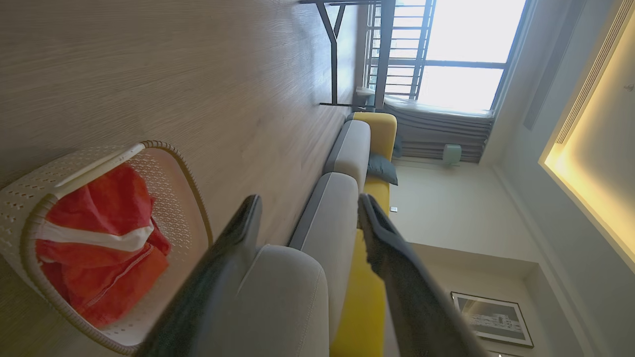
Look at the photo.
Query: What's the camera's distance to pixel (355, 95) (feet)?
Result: roughly 11.3 feet
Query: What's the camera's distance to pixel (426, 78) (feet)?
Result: roughly 11.0 feet
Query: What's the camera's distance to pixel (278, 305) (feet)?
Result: roughly 2.1 feet
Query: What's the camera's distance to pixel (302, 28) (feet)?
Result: roughly 4.1 feet
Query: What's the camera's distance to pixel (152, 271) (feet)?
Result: roughly 1.4 feet
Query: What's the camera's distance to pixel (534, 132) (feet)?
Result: roughly 9.4 feet
